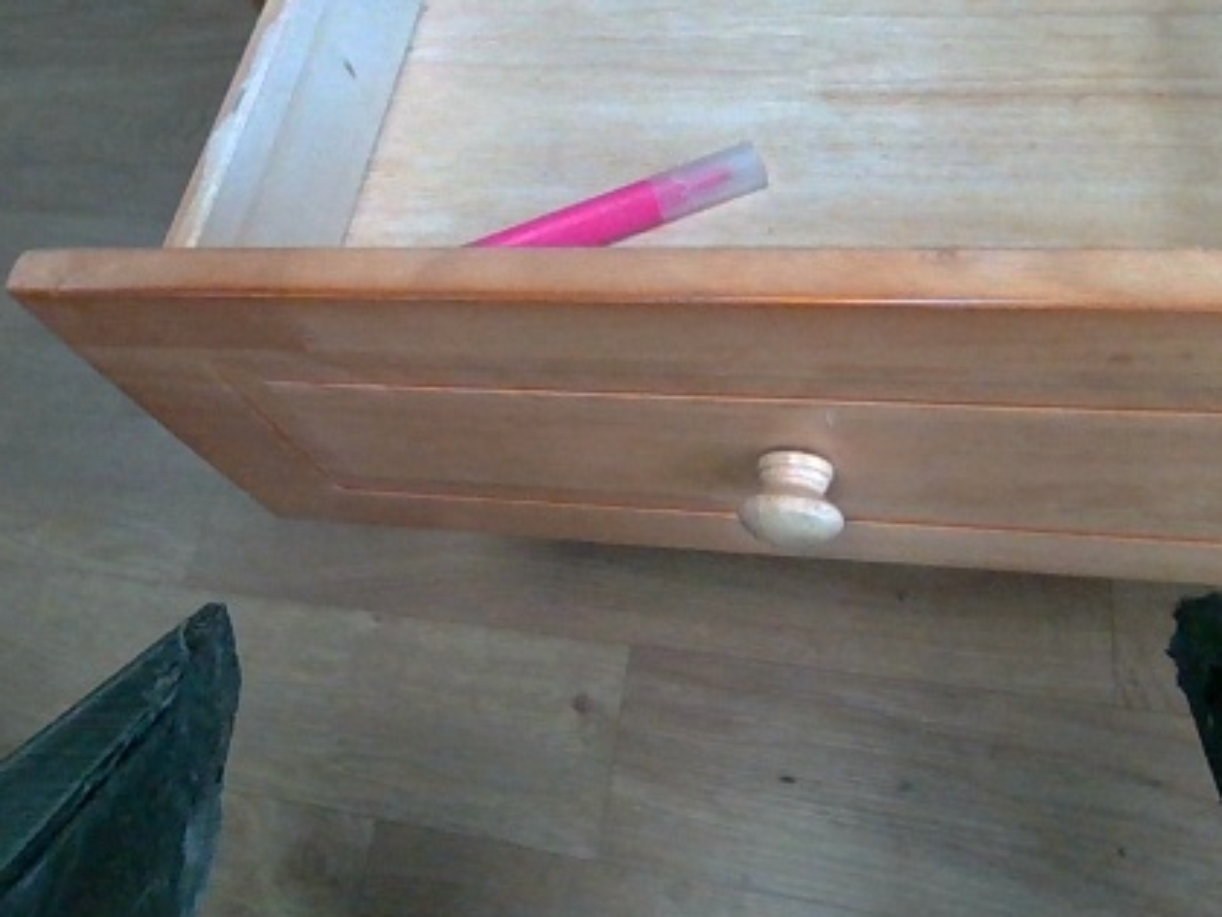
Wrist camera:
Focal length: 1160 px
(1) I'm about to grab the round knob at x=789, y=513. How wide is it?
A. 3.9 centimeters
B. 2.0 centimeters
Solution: B
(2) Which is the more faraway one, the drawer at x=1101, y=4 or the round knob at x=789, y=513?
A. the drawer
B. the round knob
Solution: A
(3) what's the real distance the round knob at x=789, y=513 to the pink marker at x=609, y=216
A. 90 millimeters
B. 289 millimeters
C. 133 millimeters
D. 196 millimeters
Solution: C
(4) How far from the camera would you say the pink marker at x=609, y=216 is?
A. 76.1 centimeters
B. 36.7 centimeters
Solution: B
